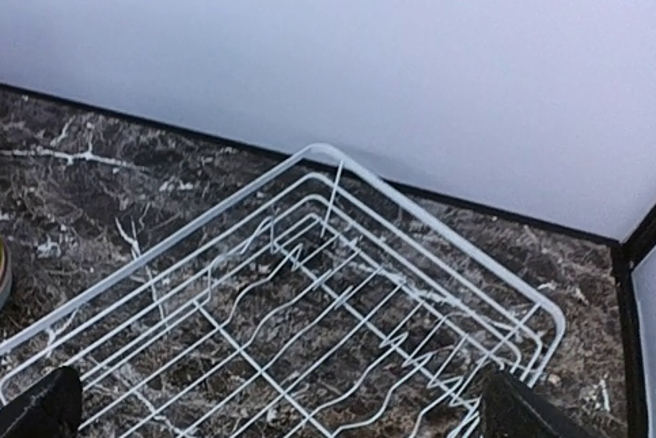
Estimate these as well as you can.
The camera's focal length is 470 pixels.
The distance from the fingertips to the dish rack at pixel column 303, row 342 is 37.2 cm.
